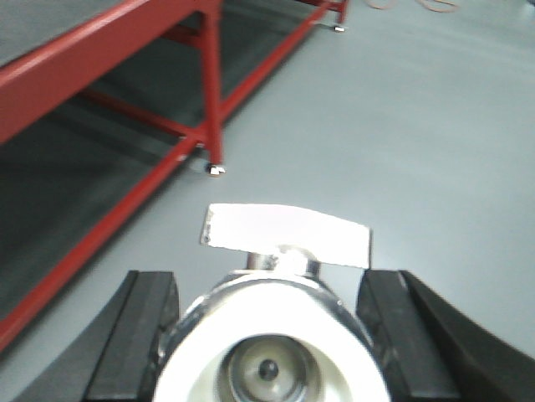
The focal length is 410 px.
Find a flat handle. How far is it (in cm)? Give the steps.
Location: (289, 234)
Endpoints: (205, 219), (370, 243)
Size in pixels = √((370 − 205)² + (243 − 219)²) = 167 px
Actual size ≈ 9.1 cm
Depth = focal length × actual size ÷ size in pixels = 410 × 9.1 ÷ 167 = 22.3 cm
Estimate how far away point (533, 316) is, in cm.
123.0
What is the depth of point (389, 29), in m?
2.41
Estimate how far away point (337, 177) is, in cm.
157.5
